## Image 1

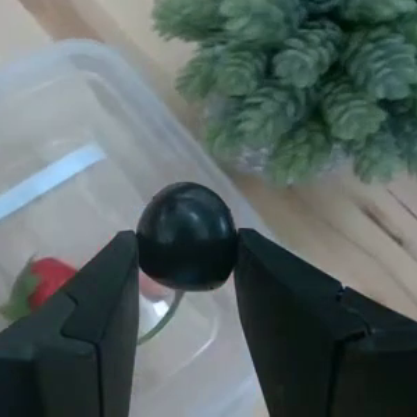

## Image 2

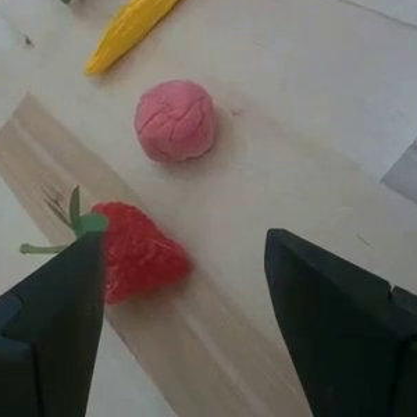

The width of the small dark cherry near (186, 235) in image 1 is 2.3 cm.
